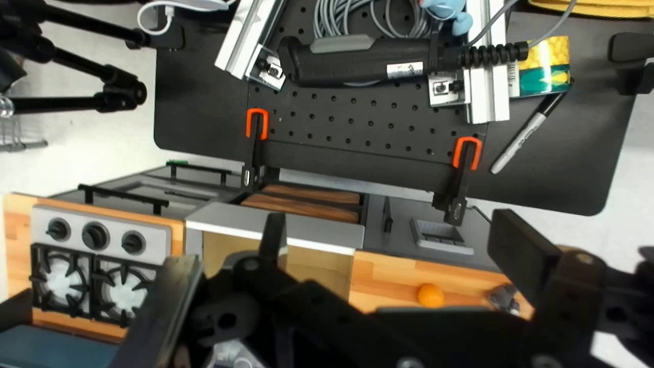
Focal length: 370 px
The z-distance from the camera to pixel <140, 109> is 49.3 inches.
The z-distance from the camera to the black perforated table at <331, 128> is 19.1 inches.
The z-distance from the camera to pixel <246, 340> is 4.5 inches.
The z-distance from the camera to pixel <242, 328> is 4.5 inches.
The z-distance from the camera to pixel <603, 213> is 43.5 inches.
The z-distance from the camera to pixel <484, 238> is 33.6 inches.
